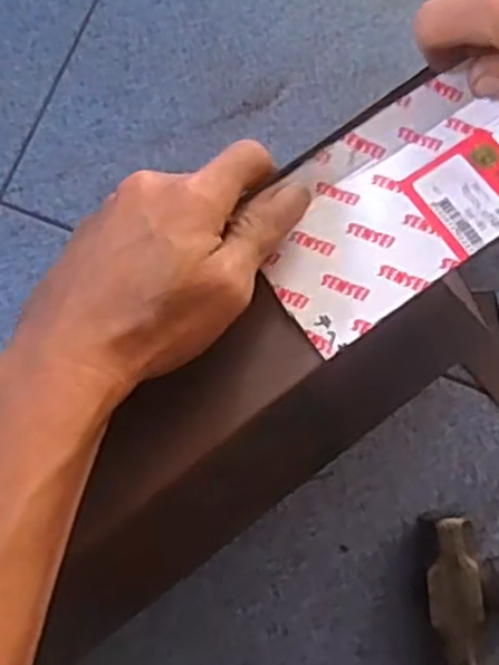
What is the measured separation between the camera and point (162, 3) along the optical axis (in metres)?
0.555

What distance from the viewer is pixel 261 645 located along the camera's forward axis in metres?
0.541

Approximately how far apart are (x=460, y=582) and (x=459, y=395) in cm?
11.1

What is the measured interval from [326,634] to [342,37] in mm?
397

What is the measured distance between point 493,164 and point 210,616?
13.53 inches

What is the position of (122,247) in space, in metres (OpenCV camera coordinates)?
(-0.050, -0.036, 0.322)

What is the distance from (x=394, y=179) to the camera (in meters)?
0.358

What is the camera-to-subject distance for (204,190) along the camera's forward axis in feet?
1.079

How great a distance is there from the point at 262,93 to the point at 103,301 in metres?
0.286

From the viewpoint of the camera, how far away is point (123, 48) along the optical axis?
0.556 metres

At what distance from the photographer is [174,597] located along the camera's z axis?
0.548 m

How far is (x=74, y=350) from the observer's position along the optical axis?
1.027 ft

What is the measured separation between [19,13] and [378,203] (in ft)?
1.154

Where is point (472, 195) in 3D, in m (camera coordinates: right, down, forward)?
(0.101, -0.062, 0.344)

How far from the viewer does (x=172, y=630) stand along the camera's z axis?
0.550 meters

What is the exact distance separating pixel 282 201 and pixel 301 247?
0.99 inches

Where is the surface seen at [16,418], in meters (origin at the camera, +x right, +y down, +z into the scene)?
(-0.082, 0.027, 0.306)

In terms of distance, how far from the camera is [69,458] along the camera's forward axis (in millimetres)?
304
